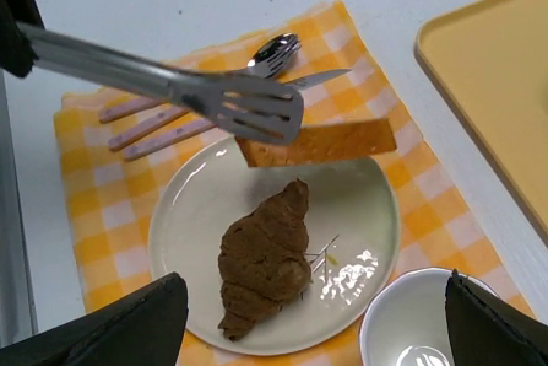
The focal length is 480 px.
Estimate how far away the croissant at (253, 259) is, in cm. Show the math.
Actual span ≈ 6.7 cm
Endpoints: (217, 260), (309, 258)
Span in pixels = √((309 - 217)² + (260 - 258)²) = 92 px
Depth = focal length · actual span / span in pixels = 480 · 6.7 / 92 = 35.0 cm
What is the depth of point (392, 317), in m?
0.286
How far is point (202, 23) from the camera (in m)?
0.535
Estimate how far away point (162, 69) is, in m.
0.289
